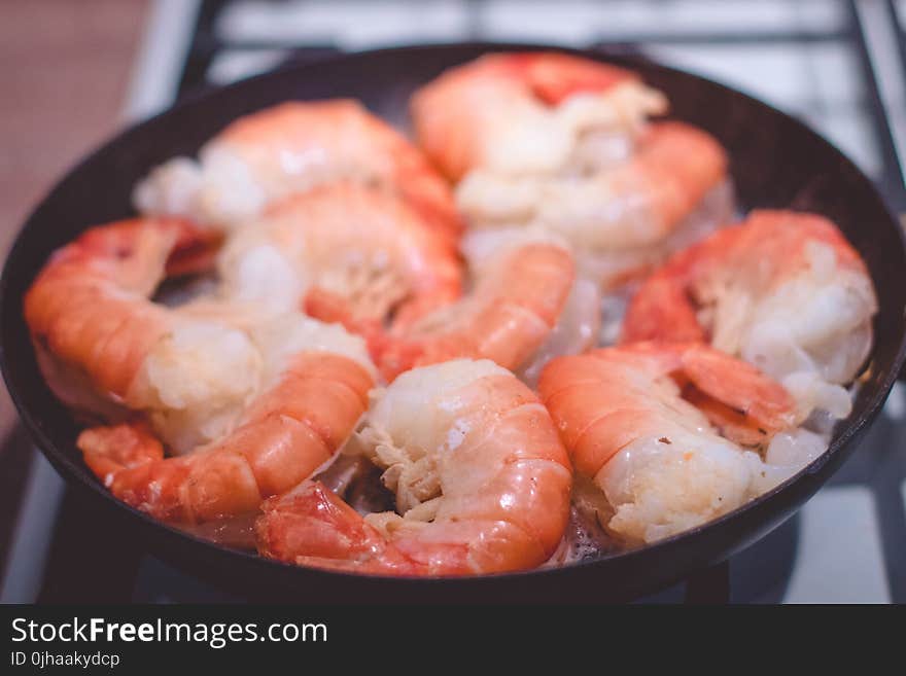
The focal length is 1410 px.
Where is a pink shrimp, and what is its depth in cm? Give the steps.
Location: (295, 167)
Opposite edges: (138, 185), (425, 161)
Span in the image = sqrt((425 - 138)^2 + (185 - 161)^2) = 288 px
Physical span ≈ 8.6 cm
Distance from the camera = focal length * physical span / span in the image = 1410 * 8.6 / 288 = 42.1 cm
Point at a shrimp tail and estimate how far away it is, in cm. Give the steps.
Location: (323, 533)
Opposite edges: (262, 510), (412, 564)
Span in the image = sqrt((412 - 262)^2 + (564 - 510)^2) = 159 px
Physical span ≈ 3.4 cm
Distance from the camera = focal length * physical span / span in the image = 1410 * 3.4 / 159 = 30.2 cm
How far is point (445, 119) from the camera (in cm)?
42.2
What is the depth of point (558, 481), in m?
0.305
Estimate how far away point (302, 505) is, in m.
0.302
